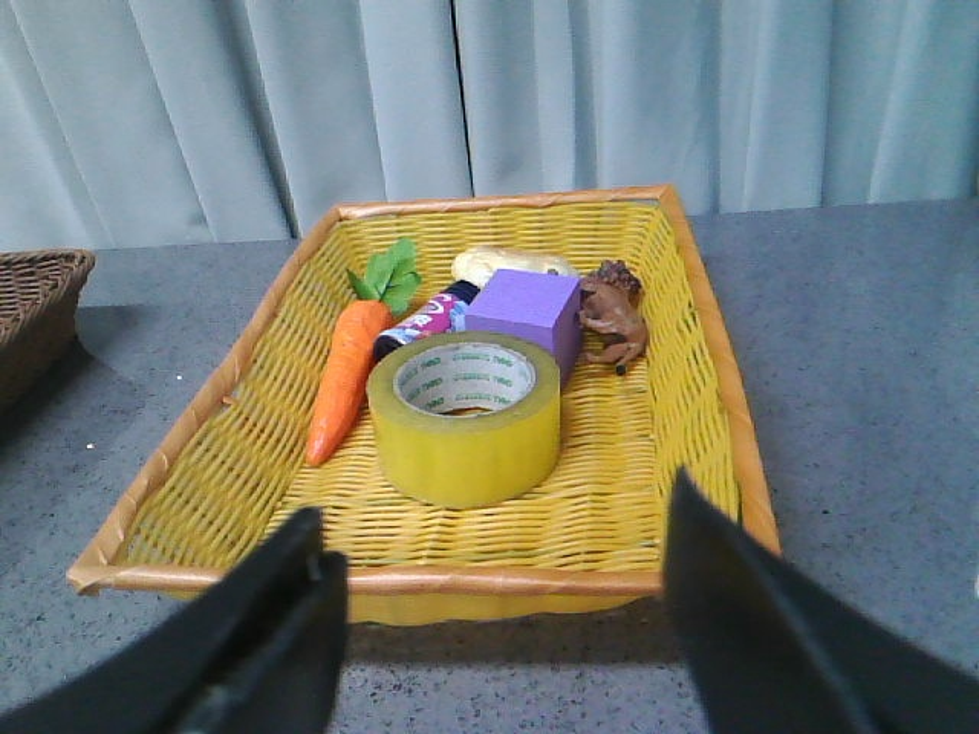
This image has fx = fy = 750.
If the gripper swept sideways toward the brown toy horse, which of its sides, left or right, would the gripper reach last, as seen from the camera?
right
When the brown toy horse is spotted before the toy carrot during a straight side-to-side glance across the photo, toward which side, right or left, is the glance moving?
left
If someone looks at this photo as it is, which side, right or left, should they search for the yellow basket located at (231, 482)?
left
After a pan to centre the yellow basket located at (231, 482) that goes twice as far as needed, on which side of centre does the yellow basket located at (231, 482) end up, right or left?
right
